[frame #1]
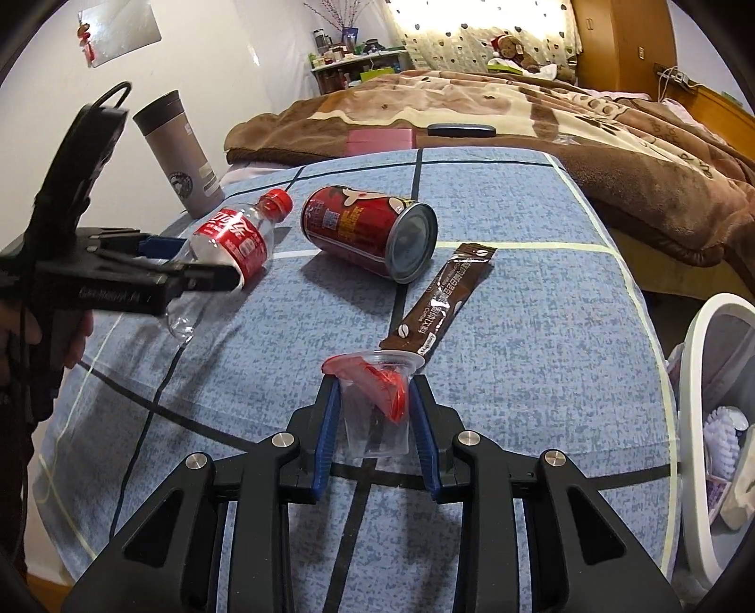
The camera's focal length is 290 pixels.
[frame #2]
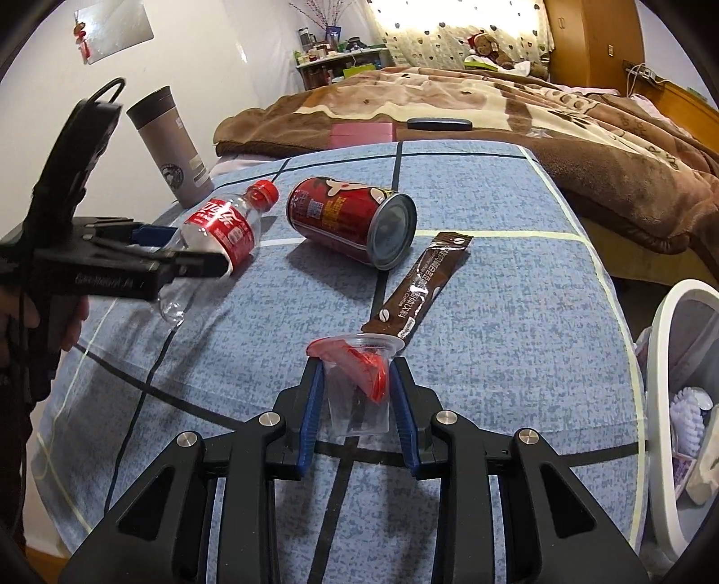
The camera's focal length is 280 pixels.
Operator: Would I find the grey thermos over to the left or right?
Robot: left
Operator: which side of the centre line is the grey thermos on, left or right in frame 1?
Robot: left
